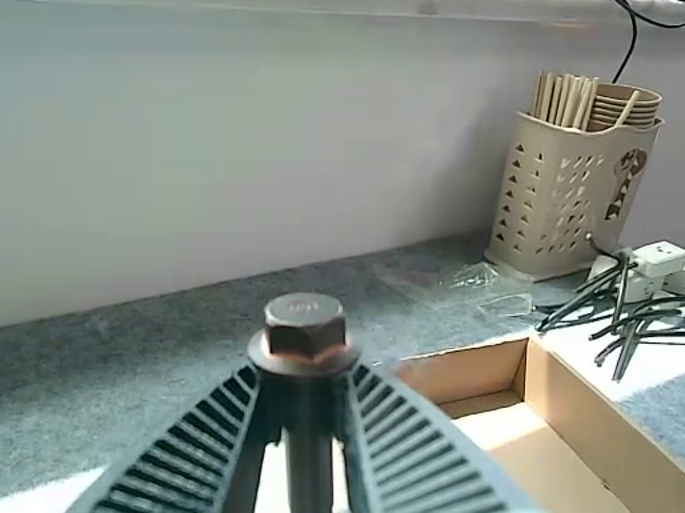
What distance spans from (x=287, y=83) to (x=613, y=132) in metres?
0.313

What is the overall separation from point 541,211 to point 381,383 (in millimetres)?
525

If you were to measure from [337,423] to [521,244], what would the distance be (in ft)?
1.794

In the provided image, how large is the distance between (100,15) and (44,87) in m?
0.062

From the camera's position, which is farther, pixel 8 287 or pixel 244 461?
pixel 8 287

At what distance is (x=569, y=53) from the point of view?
66.8cm

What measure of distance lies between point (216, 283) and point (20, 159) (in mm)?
197

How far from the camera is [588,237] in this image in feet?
2.099

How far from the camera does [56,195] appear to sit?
0.444 metres

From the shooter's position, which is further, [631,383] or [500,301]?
[500,301]

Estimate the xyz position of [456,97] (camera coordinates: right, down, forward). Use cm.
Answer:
(11.4, -15.9, 61.1)

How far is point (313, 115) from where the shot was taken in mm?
532

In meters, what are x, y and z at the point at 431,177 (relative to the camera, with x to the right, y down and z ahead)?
(0.094, -0.083, 0.641)

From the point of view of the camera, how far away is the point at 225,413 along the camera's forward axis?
0.106 m

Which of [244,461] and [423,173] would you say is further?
[423,173]

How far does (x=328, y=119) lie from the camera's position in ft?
1.776

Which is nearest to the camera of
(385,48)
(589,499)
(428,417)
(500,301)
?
(428,417)

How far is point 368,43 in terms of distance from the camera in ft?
1.737

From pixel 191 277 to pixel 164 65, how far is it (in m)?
0.185

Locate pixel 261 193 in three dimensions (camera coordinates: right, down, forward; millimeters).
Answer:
(-73, -56, 538)

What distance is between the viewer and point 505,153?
68.6 cm

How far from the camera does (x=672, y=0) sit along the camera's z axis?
67.0 centimetres

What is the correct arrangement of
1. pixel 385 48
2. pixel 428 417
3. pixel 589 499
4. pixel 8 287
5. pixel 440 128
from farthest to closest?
pixel 440 128, pixel 385 48, pixel 8 287, pixel 589 499, pixel 428 417
